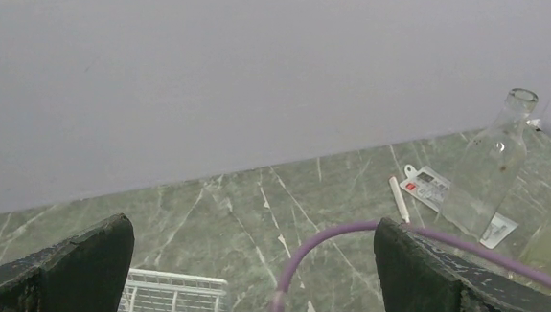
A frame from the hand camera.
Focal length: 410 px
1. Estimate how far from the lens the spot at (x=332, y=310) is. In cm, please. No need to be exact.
52 cm or so.
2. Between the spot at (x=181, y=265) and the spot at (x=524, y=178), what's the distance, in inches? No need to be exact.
24 in or so.
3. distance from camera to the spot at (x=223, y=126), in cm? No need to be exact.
Around 67 cm.
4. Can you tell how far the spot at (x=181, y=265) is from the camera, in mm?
Roughly 562 mm from the viewpoint.
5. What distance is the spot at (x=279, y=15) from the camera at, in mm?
588 mm or so.
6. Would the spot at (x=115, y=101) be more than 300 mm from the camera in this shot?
yes
